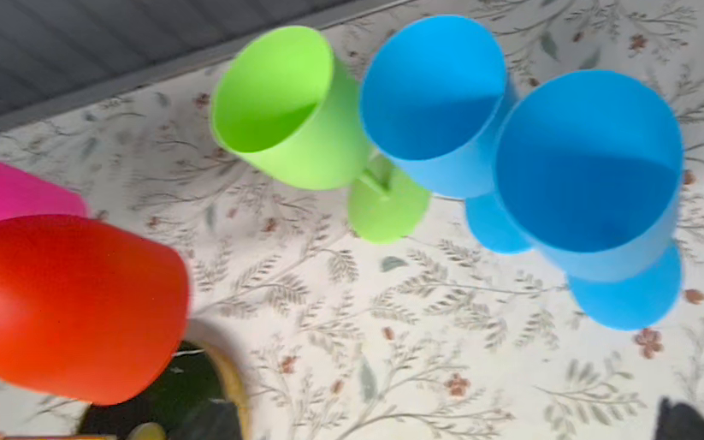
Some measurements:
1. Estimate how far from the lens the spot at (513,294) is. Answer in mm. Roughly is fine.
Approximately 405 millimeters.
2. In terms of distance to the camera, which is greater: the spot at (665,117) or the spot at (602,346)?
The spot at (602,346) is further.
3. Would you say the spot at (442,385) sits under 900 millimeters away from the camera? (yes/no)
yes
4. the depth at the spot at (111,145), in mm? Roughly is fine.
It's 678 millimeters away.
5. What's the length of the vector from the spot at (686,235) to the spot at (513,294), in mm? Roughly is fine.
I'd say 122 millimeters.
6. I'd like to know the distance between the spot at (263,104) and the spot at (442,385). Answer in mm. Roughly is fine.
Somewhere around 215 millimeters.
